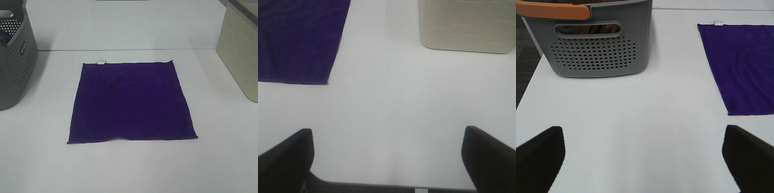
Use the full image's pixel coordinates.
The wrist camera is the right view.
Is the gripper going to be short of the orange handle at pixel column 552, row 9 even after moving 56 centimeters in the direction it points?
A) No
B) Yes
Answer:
A
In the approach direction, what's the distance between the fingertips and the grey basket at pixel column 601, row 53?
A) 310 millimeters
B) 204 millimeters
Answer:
A
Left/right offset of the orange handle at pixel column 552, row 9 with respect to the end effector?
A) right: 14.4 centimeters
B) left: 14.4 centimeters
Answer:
B
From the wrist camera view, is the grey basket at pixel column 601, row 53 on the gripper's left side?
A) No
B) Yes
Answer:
B
